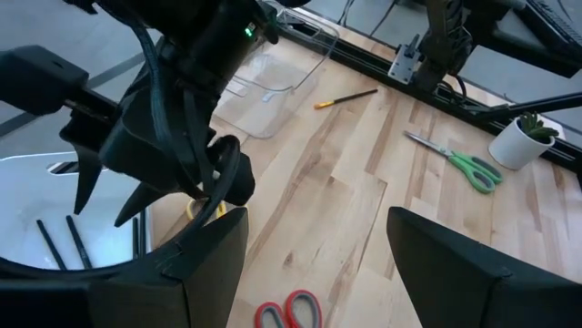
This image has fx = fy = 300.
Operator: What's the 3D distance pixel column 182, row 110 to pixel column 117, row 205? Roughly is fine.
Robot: 0.24 m.
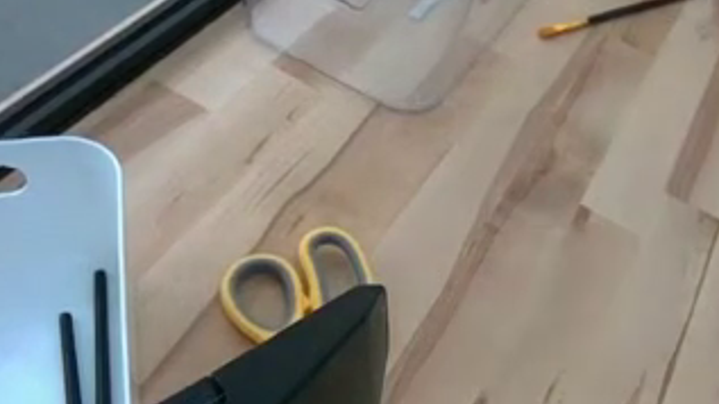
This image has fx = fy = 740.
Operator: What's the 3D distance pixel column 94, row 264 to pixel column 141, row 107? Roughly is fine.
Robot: 0.11 m.
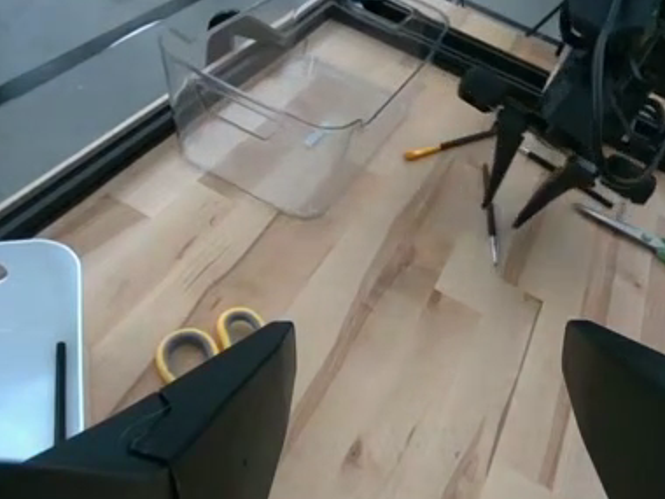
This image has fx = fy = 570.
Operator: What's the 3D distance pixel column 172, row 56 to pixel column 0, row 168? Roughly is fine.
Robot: 1.42 m.
